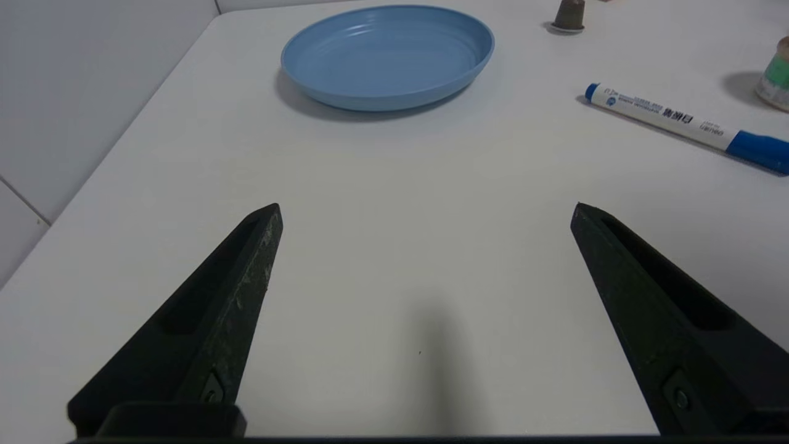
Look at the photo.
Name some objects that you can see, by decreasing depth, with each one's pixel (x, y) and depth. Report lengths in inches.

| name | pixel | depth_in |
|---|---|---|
| blue plate | [384, 58] | 15.7 |
| blue and white marker | [770, 153] | 9.9 |

